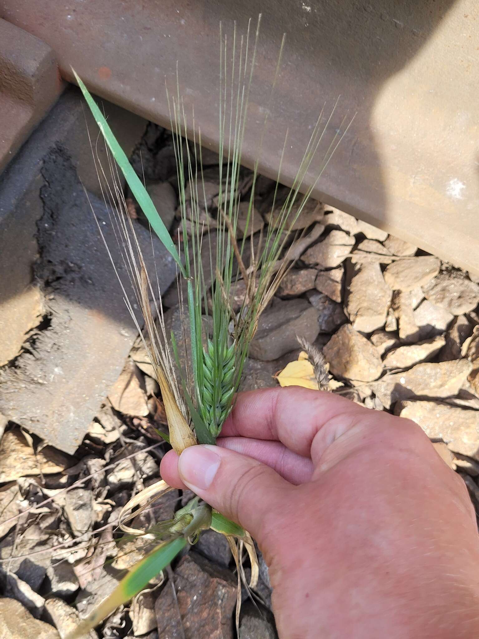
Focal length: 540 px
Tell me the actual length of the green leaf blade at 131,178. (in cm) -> Estimated 7.9 cm.
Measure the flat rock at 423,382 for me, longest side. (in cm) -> I'd say 5.8 cm.
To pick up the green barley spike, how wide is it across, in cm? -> About 1.3 cm across.
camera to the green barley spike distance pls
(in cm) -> That's 21.6 cm.
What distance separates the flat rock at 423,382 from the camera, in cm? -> I'd estimate 32.0 cm.
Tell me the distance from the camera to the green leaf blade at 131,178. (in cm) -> Around 18.1 cm.
